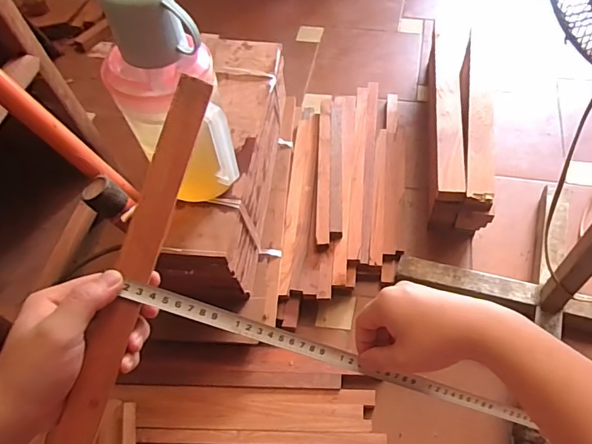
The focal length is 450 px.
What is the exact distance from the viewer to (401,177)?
3.474ft

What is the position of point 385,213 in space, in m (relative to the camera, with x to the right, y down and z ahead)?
(0.204, -0.017, 0.991)

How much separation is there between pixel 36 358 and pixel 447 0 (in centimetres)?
160.2

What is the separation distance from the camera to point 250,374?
0.803 m

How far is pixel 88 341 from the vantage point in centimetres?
34.4

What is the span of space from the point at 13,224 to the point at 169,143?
2.017 feet

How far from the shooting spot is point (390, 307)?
362 mm

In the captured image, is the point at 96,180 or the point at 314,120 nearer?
the point at 96,180

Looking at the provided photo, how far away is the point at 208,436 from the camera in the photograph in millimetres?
751

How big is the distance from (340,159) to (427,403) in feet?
1.821

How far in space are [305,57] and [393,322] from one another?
1177 mm

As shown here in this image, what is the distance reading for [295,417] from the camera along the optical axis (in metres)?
0.748

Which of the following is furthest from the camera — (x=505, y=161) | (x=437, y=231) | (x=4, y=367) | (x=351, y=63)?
(x=351, y=63)

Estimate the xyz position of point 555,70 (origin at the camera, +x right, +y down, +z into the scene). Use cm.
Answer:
(74.3, -43.1, 126.1)

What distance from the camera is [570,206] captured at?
920 millimetres

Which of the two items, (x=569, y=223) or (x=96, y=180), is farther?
(x=569, y=223)

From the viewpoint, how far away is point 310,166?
3.498 feet

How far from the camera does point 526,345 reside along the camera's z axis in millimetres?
295

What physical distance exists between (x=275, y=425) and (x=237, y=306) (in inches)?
8.52

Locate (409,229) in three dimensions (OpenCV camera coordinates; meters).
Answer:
(0.256, 0.019, 0.978)

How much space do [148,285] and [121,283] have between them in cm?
2.1

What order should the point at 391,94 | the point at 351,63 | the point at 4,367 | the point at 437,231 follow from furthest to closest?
1. the point at 351,63
2. the point at 391,94
3. the point at 437,231
4. the point at 4,367

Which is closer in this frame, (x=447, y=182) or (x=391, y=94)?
(x=447, y=182)
